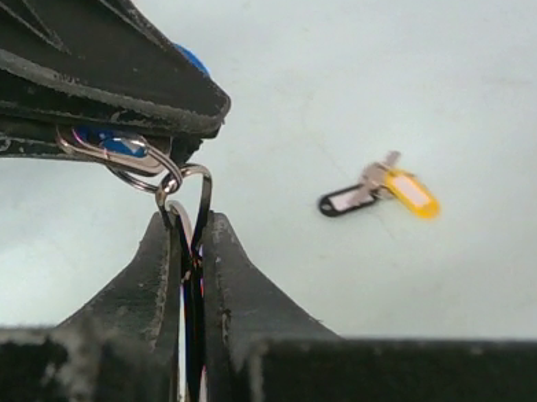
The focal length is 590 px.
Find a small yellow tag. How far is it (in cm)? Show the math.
Position in the image: (404, 185)
Endpoints: (388, 171), (436, 216)
Apparent span = √((436 - 388)² + (216 - 171)²) = 66 px
Actual span ≈ 4.9 cm
Distance from the camera = focal length · actual span / apparent span = 590 · 4.9 / 66 = 43.8 cm
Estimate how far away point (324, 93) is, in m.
0.541
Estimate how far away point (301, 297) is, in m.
0.412
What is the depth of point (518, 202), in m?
0.443
